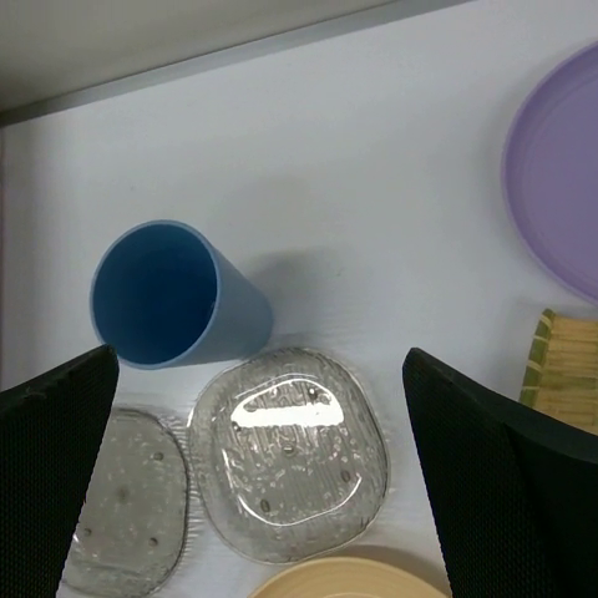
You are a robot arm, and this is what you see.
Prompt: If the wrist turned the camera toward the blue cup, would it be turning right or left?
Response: left

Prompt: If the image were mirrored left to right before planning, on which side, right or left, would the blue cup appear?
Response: right

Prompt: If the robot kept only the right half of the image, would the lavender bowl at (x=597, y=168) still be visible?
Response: yes

